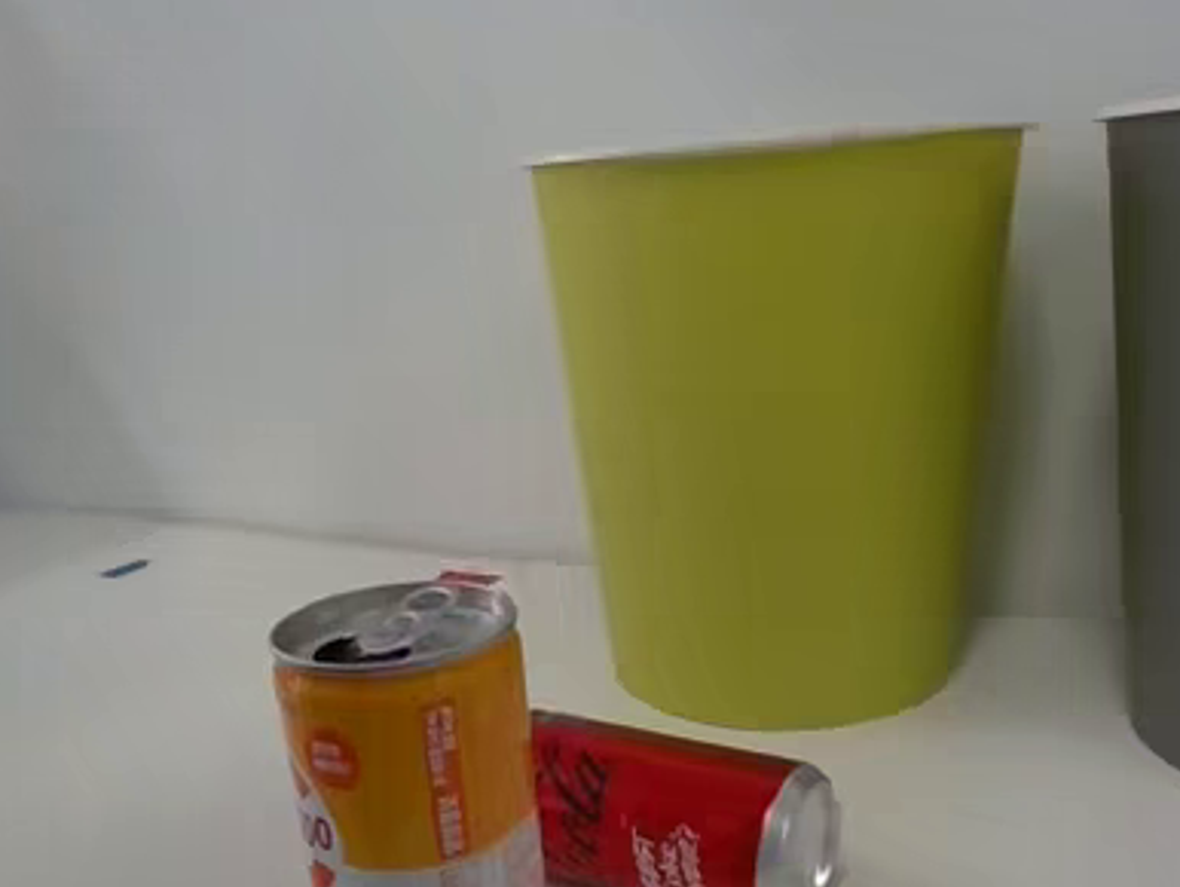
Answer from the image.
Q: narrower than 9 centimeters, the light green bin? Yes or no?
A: no
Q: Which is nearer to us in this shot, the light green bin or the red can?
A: The red can sits closer.
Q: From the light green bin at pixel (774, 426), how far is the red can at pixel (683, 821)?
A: Just about 16.7 centimeters.
